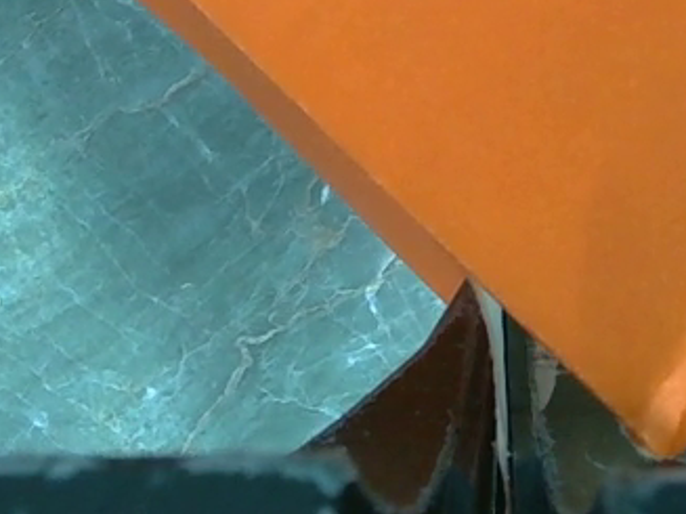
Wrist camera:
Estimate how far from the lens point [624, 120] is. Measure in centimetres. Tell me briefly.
From where the picture was taken, point [624, 120] is about 9.9 cm away.
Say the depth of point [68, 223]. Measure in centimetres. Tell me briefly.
Relative to the camera, point [68, 223] sits at a depth of 31.4 cm.
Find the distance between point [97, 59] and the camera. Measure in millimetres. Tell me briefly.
In camera coordinates, point [97, 59] has a depth of 302 mm.
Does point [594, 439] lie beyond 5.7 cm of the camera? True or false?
True
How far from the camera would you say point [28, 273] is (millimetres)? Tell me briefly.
The distance from the camera to point [28, 273] is 315 mm.
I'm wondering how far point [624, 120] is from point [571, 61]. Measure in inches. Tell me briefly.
The distance of point [571, 61] from point [624, 120] is about 0.4 in.
